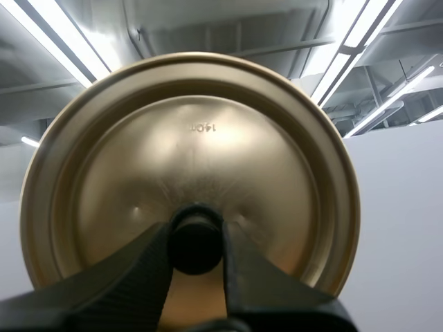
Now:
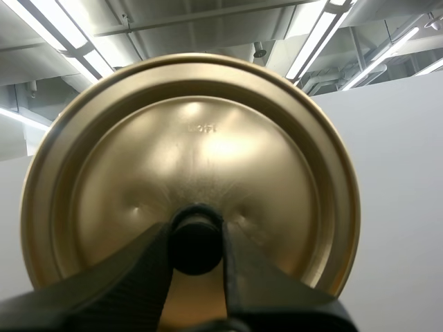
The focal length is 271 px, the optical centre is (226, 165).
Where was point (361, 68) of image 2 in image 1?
[377, 104]
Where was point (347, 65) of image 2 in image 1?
[362, 101]
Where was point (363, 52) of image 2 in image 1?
[379, 89]
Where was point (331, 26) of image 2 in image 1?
[346, 66]
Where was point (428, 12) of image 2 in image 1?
[441, 52]
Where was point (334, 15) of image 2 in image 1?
[348, 56]
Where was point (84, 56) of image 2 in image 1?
hidden
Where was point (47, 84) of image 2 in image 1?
hidden
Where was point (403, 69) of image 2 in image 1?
[421, 105]
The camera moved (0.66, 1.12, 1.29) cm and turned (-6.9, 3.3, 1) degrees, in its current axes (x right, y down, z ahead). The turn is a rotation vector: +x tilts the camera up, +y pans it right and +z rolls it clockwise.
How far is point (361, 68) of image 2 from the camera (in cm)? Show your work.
Same point in image 1: (377, 104)
Lens distortion: small
Without the rotation = (377, 104) rotated by (6.9, -3.3, -1) degrees = (361, 68)
Parallax in x = 361 - 361 = 0 px, too small to triangulate
Depth by eye ~ 289.6 cm
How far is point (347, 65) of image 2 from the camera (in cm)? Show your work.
Same point in image 1: (362, 101)
Lens distortion: small
Without the rotation = (362, 101) rotated by (6.9, -3.3, -1) degrees = (346, 65)
Parallax in x = 346 - 347 = -1 px, too small to triangulate
Depth by eye ~ 314.6 cm
